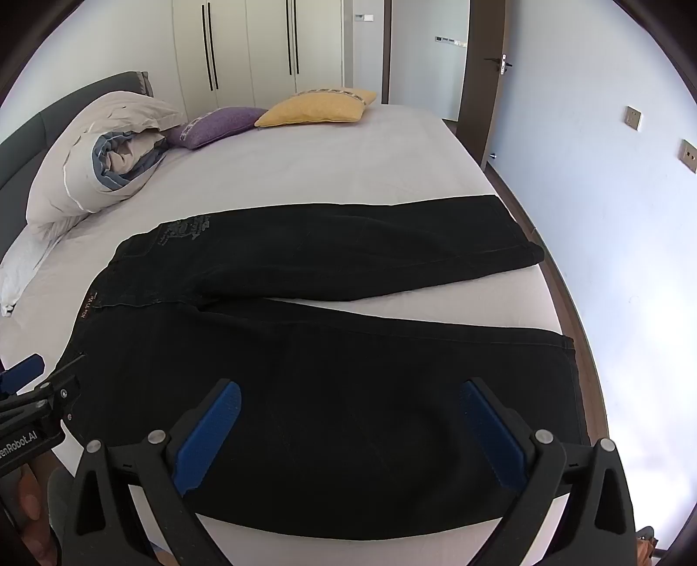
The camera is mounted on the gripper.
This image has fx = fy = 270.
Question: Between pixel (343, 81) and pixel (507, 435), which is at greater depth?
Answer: pixel (343, 81)

